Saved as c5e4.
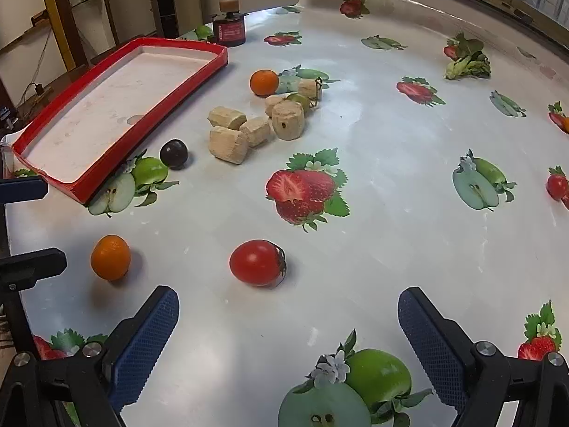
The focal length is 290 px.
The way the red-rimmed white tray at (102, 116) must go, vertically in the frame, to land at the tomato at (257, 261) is down.
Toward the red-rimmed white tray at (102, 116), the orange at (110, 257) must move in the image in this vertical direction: up.
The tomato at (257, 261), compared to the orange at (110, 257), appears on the right side in the image.
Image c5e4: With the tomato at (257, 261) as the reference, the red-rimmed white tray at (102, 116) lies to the left in the picture.
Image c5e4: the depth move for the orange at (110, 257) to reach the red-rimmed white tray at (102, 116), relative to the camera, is farther
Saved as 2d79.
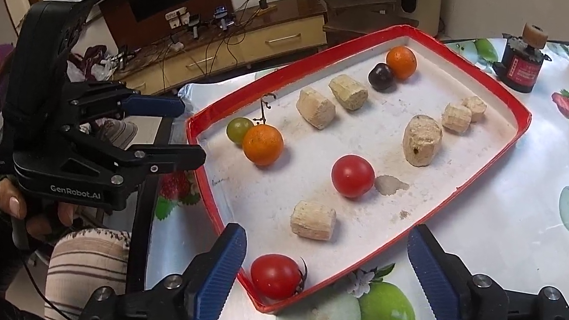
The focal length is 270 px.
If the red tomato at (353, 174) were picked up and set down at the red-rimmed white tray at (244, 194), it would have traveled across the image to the left.
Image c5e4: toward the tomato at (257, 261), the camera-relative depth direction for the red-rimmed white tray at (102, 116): closer
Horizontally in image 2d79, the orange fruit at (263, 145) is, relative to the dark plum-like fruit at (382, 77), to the left.
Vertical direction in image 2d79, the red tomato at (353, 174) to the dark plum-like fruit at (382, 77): up.
